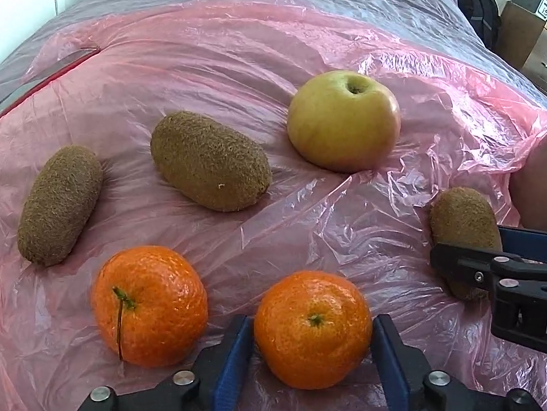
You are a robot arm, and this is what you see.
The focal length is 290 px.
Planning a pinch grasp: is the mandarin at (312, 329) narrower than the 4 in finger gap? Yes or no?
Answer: yes
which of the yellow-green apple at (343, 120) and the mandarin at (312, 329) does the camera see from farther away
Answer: The yellow-green apple sits farther back.
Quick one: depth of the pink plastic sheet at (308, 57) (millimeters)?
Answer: Maybe 211 mm.
